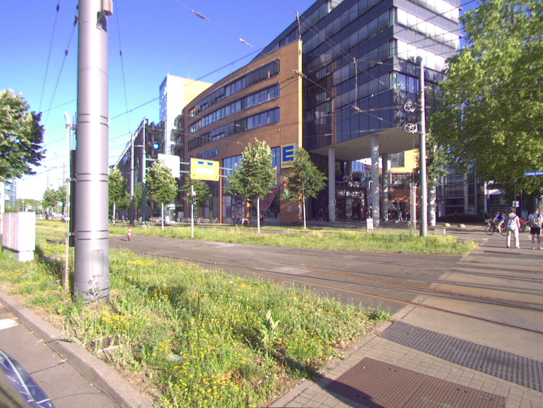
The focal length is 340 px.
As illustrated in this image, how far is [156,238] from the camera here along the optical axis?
2435 centimetres

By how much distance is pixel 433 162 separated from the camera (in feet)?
79.9

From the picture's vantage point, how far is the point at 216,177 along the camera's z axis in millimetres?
39554

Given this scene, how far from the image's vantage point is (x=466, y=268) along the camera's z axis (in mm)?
9993

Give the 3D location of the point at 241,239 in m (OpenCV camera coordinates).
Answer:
(-1.84, 2.11, 20.68)

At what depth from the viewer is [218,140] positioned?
185ft

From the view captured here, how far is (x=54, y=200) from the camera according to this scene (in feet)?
204

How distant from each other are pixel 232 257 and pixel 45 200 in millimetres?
73401

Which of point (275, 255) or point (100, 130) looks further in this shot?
point (275, 255)

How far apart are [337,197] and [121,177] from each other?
27.1 meters

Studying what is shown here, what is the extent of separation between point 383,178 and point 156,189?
31524 mm

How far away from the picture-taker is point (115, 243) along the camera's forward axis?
20532 millimetres

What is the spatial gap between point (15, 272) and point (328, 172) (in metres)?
37.6

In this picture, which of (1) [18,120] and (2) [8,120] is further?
(1) [18,120]

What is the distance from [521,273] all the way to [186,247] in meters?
14.2

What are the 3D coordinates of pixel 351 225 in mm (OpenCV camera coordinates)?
(9304, 2490, 39141)

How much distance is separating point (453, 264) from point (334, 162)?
33.0 meters

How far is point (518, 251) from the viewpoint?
13.7 m

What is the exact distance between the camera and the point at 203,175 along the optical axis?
3829 centimetres

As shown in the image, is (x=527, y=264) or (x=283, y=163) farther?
(x=283, y=163)

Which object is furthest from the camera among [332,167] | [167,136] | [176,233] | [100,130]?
[167,136]

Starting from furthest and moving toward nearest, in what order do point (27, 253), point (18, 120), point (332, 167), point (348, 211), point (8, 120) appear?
point (348, 211)
point (332, 167)
point (18, 120)
point (8, 120)
point (27, 253)

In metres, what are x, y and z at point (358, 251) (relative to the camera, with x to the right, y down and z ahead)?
(3.82, 2.01, 14.74)
